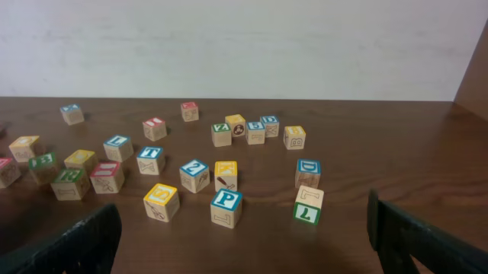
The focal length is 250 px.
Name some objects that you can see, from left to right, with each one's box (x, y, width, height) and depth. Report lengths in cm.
- wooden alphabet block: [9, 135, 35, 27], 37.5 cm
- wooden alphabet block: [28, 152, 30, 34], 33.8 cm
- wooden alphabet block: [51, 169, 39, 32], 31.1 cm
- wooden alphabet block: [60, 104, 24, 22], 48.7 cm
- wooden alphabet block: [90, 162, 34, 32], 32.1 cm
- wooden alphabet block: [104, 135, 29, 27], 37.9 cm
- wooden alphabet block: [137, 147, 28, 28], 35.6 cm
- wooden alphabet block: [143, 183, 37, 39], 28.4 cm
- wooden alphabet block: [143, 117, 24, 25], 44.2 cm
- wooden alphabet block: [180, 159, 30, 34], 32.6 cm
- wooden alphabet block: [181, 102, 18, 20], 50.7 cm
- wooden alphabet block: [210, 189, 32, 39], 28.2 cm
- wooden alphabet block: [211, 123, 21, 24], 43.1 cm
- wooden alphabet block: [214, 161, 24, 30], 33.2 cm
- wooden alphabet block: [225, 114, 21, 23], 45.4 cm
- wooden alphabet block: [261, 116, 18, 22], 45.6 cm
- wooden alphabet block: [284, 126, 22, 24], 42.7 cm
- wooden alphabet block: [294, 186, 30, 39], 29.5 cm
- wooden alphabet block: [295, 159, 26, 30], 33.8 cm

